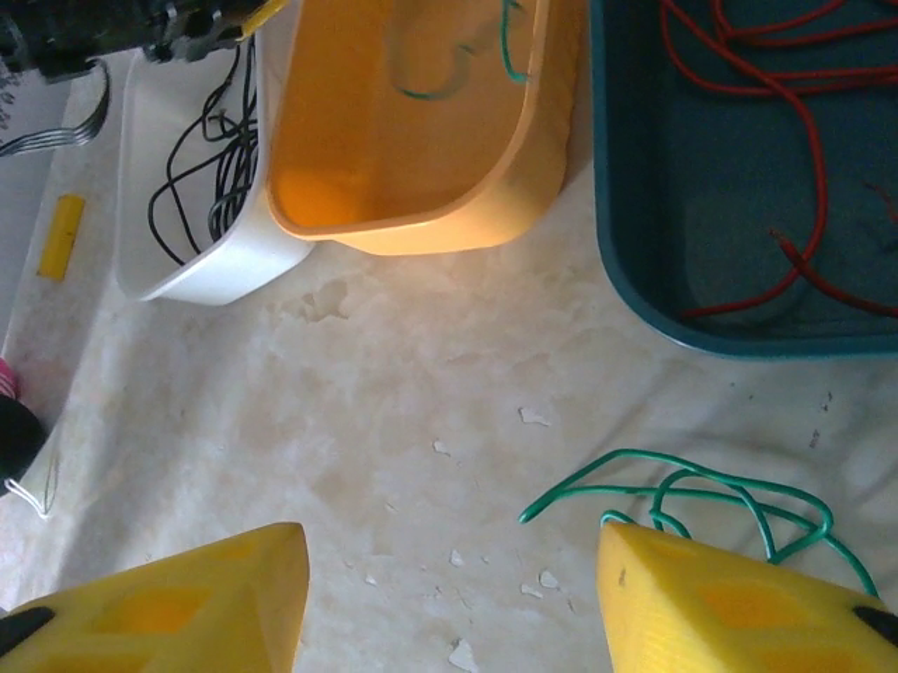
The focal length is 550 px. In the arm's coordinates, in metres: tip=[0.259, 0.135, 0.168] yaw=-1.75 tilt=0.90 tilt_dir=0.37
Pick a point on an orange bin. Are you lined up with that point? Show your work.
Orange bin: pixel (382, 171)
Spot straight below the gripper: (664, 522)
Gap right in the picture ≈ -0.146 m
Gap up in the picture ≈ 0.207 m
Picture right, in the arm's axes = (cos(yaw), sin(yaw)) = (cos(-1.75), sin(-1.75)) = (-0.178, -0.984)
Picture up, in the arm's axes = (-sin(yaw), cos(yaw)) = (0.984, -0.178)
Move = gap right * picture right + gap up * picture up = -0.146 * (-0.178, -0.984) + 0.207 * (0.984, -0.178) = (0.230, 0.107) m
Goal = tip + move = (0.259, 0.135) + (0.230, 0.107) = (0.489, 0.242) m
Distance to move = sqrt(0.230^2 + 0.107^2) = 0.254 m
Lined up (within 0.02 m)? 0.254 >= 0.02, so no
